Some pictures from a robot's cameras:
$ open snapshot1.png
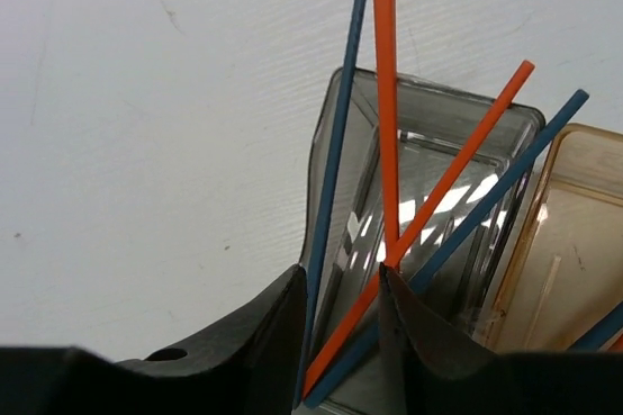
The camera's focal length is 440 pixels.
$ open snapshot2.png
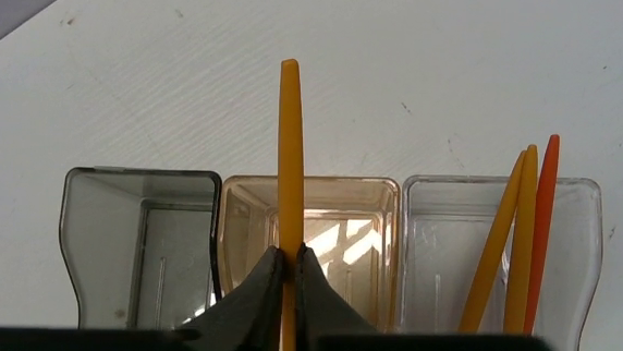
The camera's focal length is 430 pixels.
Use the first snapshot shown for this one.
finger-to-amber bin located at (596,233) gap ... 13cm
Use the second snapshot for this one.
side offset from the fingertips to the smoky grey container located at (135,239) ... left by 10cm
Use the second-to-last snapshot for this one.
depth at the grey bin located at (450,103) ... 17cm
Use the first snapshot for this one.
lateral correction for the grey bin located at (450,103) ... right
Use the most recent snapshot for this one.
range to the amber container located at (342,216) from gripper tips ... 11cm
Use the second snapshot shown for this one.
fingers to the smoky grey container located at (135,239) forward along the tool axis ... 7cm
